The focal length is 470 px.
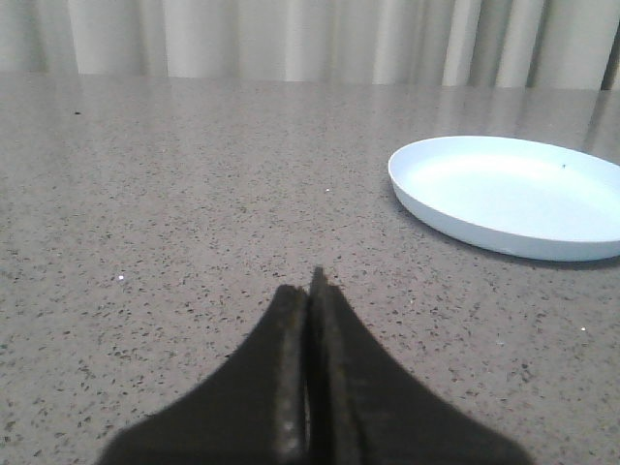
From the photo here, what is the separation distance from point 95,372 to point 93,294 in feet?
0.183

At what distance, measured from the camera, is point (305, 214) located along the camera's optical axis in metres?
0.324

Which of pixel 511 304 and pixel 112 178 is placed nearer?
pixel 511 304

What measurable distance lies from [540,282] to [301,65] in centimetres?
53.2

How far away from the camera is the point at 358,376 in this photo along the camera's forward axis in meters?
0.077

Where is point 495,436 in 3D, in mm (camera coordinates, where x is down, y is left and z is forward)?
(29, -24, 63)

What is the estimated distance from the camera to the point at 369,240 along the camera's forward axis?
0.971 feet

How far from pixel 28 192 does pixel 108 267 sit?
129mm

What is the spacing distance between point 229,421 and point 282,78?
27.44 inches

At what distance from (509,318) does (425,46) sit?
573mm

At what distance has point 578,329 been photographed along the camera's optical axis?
22.7cm

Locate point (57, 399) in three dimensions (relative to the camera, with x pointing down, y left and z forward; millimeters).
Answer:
(71, 96, 181)

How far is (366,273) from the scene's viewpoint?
26.3cm

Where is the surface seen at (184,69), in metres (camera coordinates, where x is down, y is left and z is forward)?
(-0.209, 0.187, 0.705)

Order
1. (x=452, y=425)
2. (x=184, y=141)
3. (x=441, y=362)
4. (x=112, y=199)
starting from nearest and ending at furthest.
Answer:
(x=452, y=425) < (x=441, y=362) < (x=112, y=199) < (x=184, y=141)

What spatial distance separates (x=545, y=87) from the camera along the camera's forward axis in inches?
29.54

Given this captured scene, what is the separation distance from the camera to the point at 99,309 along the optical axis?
0.229 metres

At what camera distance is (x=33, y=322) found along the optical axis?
219mm

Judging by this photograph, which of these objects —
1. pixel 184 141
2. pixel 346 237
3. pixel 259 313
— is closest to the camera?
pixel 259 313

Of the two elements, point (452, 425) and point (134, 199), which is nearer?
point (452, 425)

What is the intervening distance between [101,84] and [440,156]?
478 mm

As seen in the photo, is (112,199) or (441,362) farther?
(112,199)

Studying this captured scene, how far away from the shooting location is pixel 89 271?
0.842 feet
